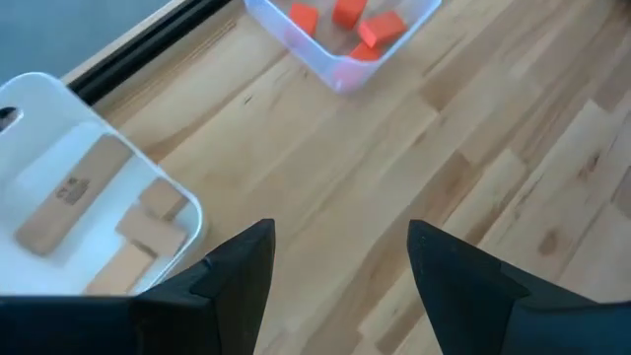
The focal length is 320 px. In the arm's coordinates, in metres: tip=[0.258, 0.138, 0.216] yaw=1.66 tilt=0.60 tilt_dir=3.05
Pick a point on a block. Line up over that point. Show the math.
Block: at (382, 29)
Spot straight below the gripper: (301, 251)
Gap right in the picture ≈ 0.087 m
Gap up in the picture ≈ 0.247 m
Picture right, in the arm's axes = (cos(yaw), sin(yaw)) = (cos(1.66), sin(1.66)) = (-0.089, 0.996)
Picture up, in the arm's axes = (-sin(yaw), cos(yaw)) = (-0.996, -0.089)
Move = gap right · picture right + gap up · picture up = 0.087 · (-0.089, 0.996) + 0.247 · (-0.996, -0.089) = (-0.254, 0.065) m
Goal = tip + move = (0.258, 0.138) + (-0.254, 0.065) = (0.004, 0.203) m
Distance to move = √((-0.254)² + 0.065²) = 0.262 m
Lined up before moving (within 0.02 m)? 0.262 ≥ 0.02, so no
